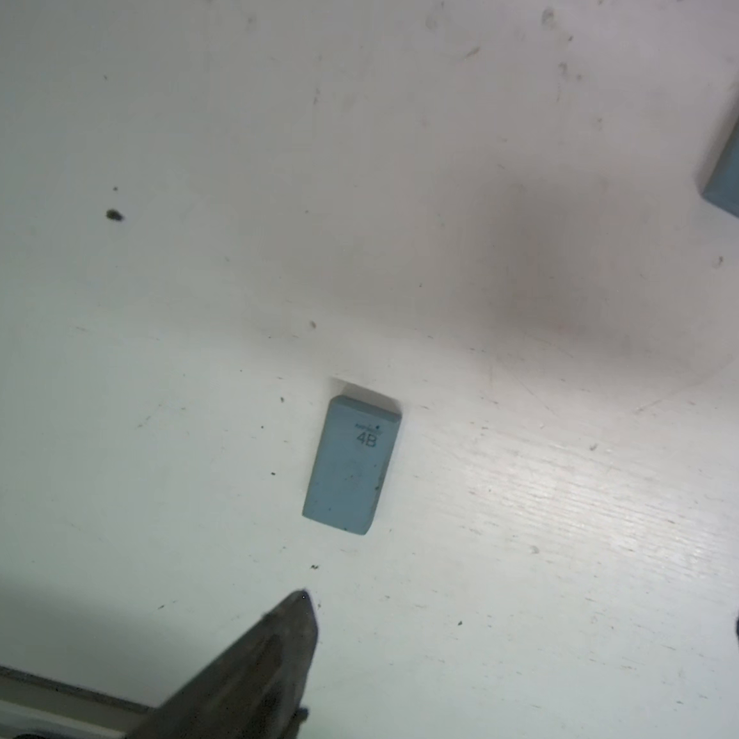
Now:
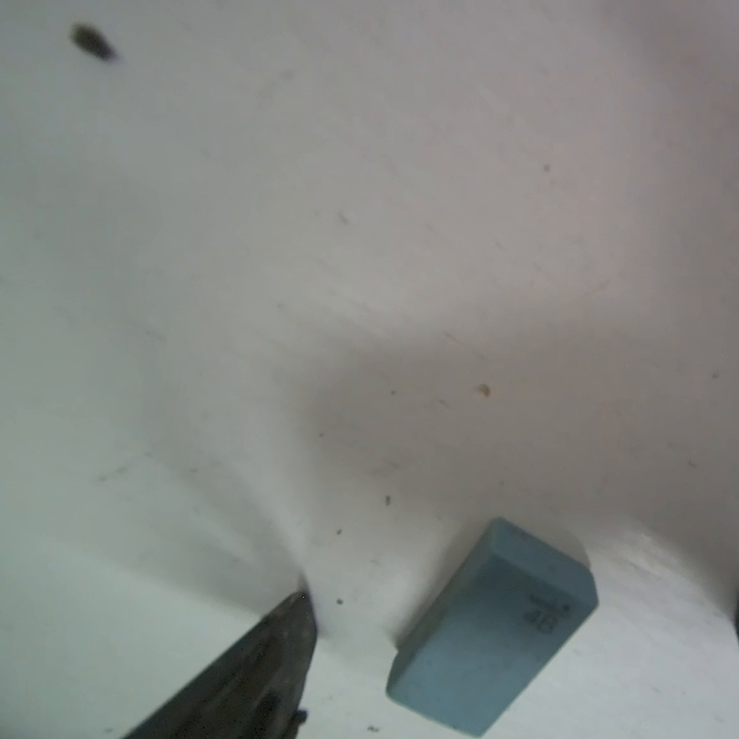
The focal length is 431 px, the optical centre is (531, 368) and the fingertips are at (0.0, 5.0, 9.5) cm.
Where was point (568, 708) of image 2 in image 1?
[424, 518]
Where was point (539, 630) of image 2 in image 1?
[368, 445]
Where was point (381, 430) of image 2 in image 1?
[269, 361]
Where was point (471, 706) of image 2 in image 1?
[350, 509]
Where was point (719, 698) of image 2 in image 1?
[512, 488]
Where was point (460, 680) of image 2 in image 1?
[337, 492]
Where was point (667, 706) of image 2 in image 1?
[483, 502]
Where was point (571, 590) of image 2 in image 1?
[379, 416]
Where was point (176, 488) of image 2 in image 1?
[178, 421]
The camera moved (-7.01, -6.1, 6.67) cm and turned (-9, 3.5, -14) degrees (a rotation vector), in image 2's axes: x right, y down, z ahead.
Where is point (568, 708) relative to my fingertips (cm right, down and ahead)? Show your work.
Match in image 1: (424, 518)
Lens distortion: small
With the camera's turn undone = (424, 518) rotated by (9, -3.5, 14) degrees = (376, 416)
Parallax in y = 416 - 708 = -292 px
Pixels from centre = 416 - 368 = 48 px
Depth = (focal length · move down - pixels from centre · move ahead) / parallax = (431 · (-6.1) - 48 · 6.67) / (-292) = (-2629.1 - 320.16) / (-292) = -2949.26 / (-292) = 10.1 cm
Right of the camera ≈ 0.9 cm
Down from the camera ≈ 7.5 cm
From the fingertips = (right, down, depth) - fingertips = (0.9, 7.5, 10.1) - (0.0, 5.0, 9.5) = (0.9, 2.5, 0.6) cm
Between the fingers? no
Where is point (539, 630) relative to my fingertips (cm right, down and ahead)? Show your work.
Match in image 1: (368, 445)
Lens distortion: small
With the camera's turn undone = (368, 445) rotated by (9, -3.5, 14) degrees = (333, 333)
Parallax in y = 333 - 630 = -297 px
Pixels from centre = 333 - 368 = -35 px
Depth = (focal length · move down - pixels from centre · move ahead) / parallax = (431 · (-6.1) - (-35) · 6.67) / (-297) = (-2629.1 - (-233.45)) / (-297) = -2395.65 / (-297) = 8.1 cm
Right of the camera ≈ 0.2 cm
Down from the camera ≈ 4.6 cm
From the fingertips = (right, down, depth) - fingertips = (0.2, 4.6, 8.1) - (0.0, 5.0, 9.5) = (0.2, -0.4, -1.4) cm
Between the fingers? maybe
